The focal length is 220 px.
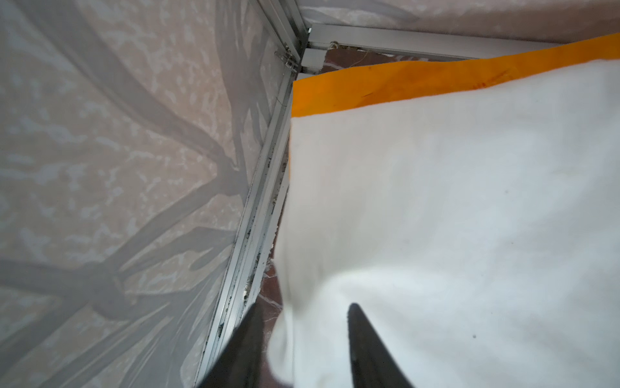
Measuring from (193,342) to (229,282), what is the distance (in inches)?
3.54

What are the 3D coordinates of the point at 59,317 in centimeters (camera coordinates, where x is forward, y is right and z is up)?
(16.2, -18.6, -8.6)

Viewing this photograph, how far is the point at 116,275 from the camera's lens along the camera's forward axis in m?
0.190

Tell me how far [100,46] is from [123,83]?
22 mm

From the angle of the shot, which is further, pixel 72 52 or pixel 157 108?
pixel 157 108

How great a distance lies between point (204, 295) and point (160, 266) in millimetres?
95

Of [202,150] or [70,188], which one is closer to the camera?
[70,188]

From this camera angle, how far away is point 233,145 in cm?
27.3

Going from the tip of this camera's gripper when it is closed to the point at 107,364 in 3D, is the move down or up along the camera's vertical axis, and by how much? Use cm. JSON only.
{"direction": "down", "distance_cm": 10.0}

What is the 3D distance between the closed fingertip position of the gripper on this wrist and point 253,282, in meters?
0.199

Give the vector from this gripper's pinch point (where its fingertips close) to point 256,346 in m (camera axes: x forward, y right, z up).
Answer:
(0.002, -0.023, -0.012)

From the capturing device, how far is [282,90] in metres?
0.308

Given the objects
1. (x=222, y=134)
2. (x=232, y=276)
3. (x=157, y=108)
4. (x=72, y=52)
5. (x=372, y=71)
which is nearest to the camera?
(x=72, y=52)

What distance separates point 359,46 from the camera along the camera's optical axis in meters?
0.241

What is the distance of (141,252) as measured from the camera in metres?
0.205

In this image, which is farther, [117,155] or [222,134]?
[222,134]

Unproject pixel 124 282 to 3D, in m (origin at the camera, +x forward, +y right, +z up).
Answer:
(0.198, -0.169, -0.076)

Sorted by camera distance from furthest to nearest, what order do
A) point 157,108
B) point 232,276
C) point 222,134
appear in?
point 232,276
point 222,134
point 157,108

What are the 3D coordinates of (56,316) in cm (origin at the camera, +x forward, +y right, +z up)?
(15.9, -18.6, -8.5)

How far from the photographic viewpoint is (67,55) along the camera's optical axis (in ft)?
0.423

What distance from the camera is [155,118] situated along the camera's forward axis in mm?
183

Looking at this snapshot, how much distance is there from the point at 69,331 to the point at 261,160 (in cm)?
23.7

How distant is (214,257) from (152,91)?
202mm

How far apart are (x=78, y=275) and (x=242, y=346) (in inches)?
6.93

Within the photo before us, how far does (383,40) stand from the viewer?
0.229m

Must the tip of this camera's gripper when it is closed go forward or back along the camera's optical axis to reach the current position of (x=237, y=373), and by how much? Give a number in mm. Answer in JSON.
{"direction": "back", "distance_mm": 24}

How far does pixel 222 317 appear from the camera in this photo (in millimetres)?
323
